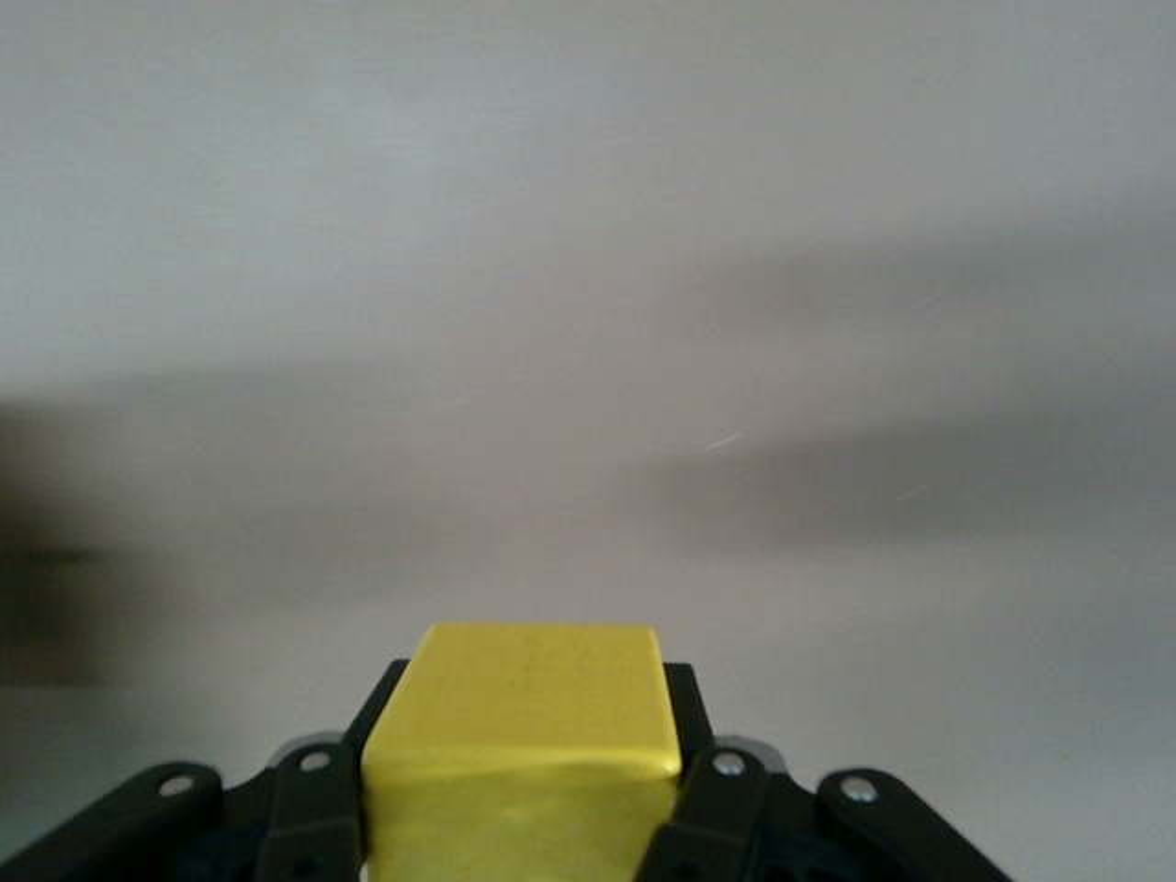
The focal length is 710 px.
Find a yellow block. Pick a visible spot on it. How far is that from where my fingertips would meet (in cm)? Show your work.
Where the fingertips would meet: at (545, 702), depth ≈ 16.4 cm
Yellow block: at (520, 754), depth ≈ 11.0 cm
Ahead = object depth − fingertip depth = 11.0 − 16.4 = -5.4 cm
Right of the fingertips ≈ 0.0 cm
Down from the fingertips ≈ -1.2 cm
Straight-line distance = √(ahead² + right² + down²) = √((-5.4)² + 0.0² + (-1.2)²) = 5.5 cm
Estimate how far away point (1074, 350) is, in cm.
30.9
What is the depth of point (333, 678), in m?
0.419
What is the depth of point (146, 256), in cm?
34.2
